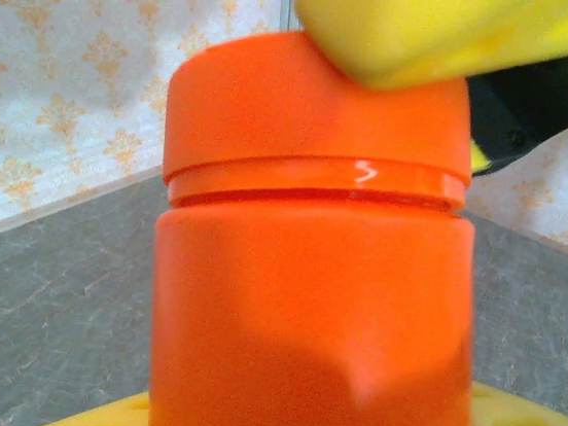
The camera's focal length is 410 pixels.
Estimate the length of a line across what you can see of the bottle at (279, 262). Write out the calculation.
Physical span ~ 4.9 cm
Endpoints: (155, 261), (471, 266)
Apparent span = sqrt((471 - 155)**2 + (266 - 261)**2) = 316 px
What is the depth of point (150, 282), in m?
0.426
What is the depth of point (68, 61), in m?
0.482
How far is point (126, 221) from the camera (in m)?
0.504
